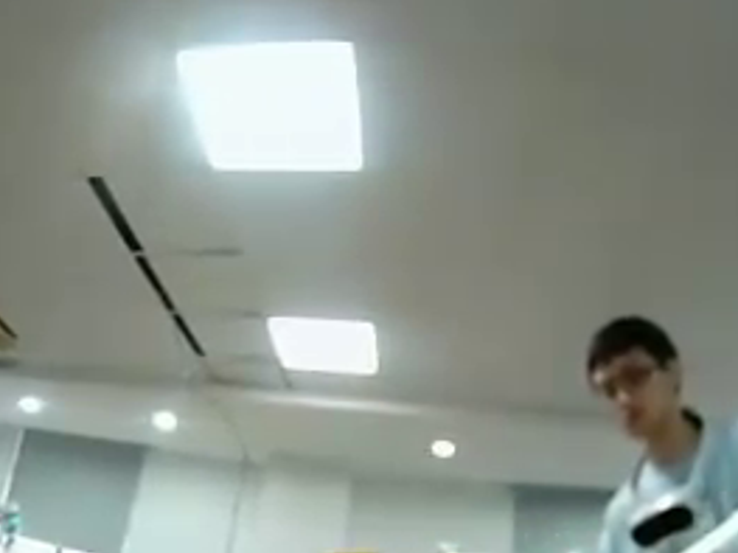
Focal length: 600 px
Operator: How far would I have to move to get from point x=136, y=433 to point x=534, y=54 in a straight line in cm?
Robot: 453 cm.
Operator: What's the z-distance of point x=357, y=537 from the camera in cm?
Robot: 478 cm.
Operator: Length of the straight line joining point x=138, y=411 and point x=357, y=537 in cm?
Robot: 217 cm.
